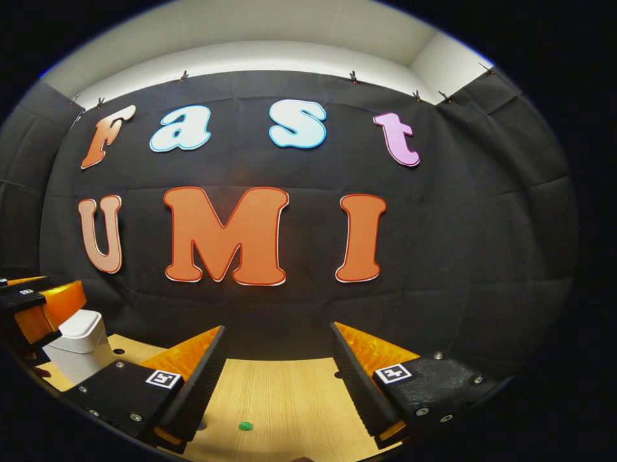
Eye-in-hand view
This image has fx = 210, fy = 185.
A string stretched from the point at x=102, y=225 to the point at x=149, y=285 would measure 30.1 centimetres.
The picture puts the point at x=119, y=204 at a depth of 44.2 centimetres.
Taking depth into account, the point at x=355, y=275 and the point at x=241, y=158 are 51.0 centimetres apart.
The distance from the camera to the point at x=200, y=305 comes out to 51.9 centimetres.
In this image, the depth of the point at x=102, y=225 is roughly 43.0 centimetres.
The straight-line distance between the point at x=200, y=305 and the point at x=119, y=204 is 45.8 centimetres.
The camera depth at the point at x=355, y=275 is 59.4 centimetres.
